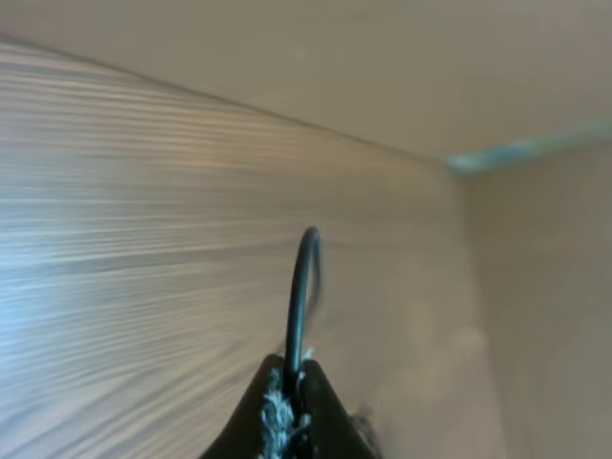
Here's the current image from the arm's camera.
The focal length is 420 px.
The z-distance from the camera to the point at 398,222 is 72.5 centimeters.
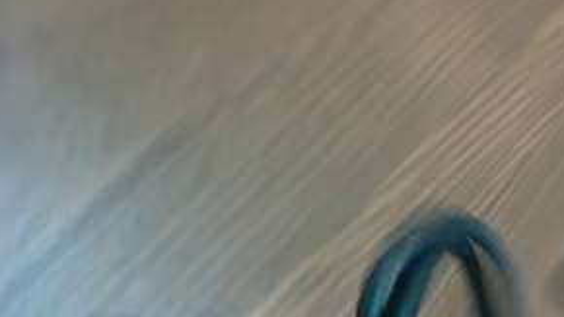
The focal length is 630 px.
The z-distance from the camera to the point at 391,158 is 47.6 centimeters.
